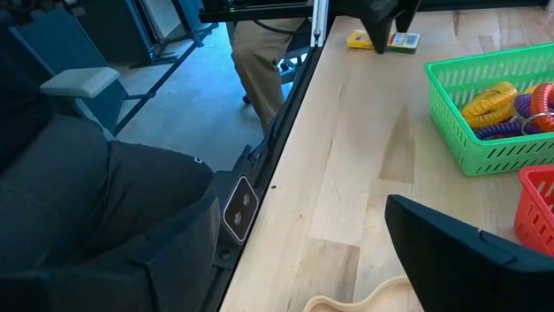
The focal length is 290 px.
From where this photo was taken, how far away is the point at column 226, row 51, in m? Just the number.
2.364
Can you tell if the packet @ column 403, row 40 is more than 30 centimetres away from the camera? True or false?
True
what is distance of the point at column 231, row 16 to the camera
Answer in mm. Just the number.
581
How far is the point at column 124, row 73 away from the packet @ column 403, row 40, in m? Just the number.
2.596
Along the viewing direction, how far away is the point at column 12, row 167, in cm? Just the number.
44.8
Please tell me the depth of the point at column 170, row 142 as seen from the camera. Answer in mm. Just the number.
1703
